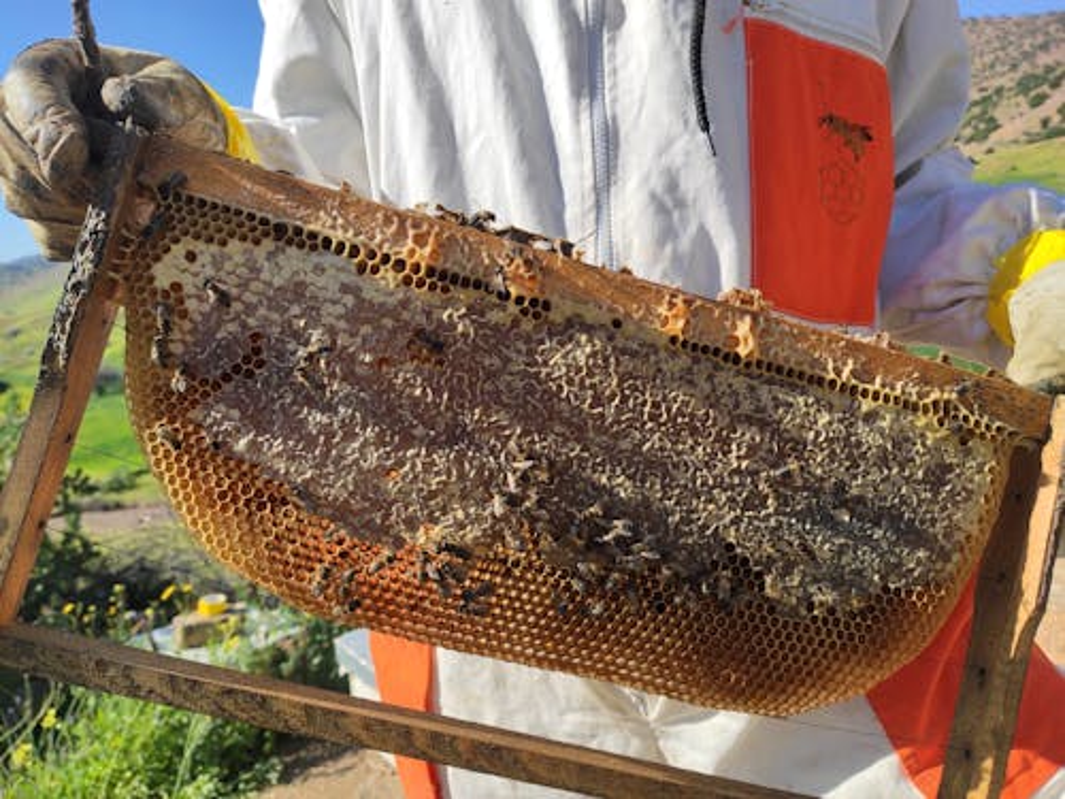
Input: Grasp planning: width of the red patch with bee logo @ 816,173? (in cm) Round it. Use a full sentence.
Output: A grasp on the red patch with bee logo @ 816,173 requires a jaw opening of about 9 cm.
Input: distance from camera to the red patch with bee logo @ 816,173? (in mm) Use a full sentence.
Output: The red patch with bee logo @ 816,173 sits 839 mm from the camera.
